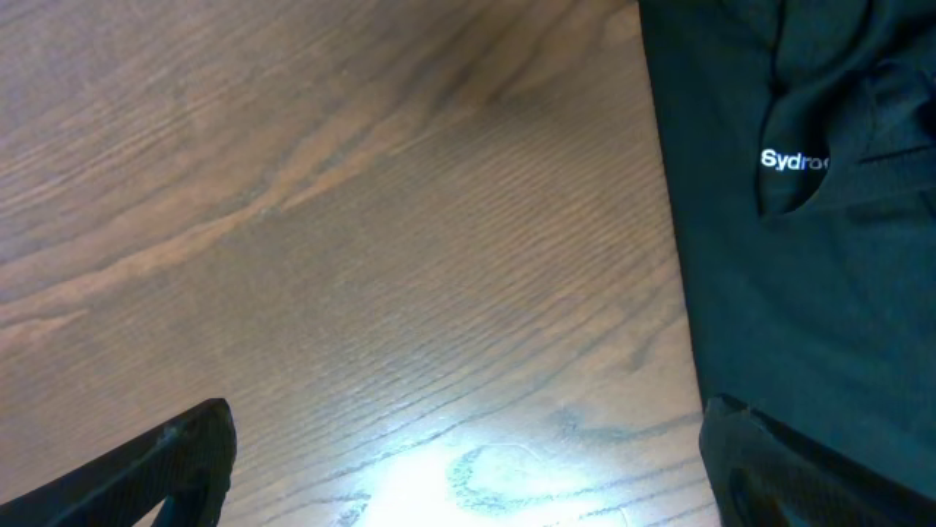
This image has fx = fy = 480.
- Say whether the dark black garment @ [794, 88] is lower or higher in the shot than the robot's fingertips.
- Higher.
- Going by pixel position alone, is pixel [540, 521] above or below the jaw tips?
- Below.
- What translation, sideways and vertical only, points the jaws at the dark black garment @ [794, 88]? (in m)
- Right 0.181 m and up 0.050 m.
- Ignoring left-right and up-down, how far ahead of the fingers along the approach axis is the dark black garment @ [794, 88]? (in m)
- 0.204 m.
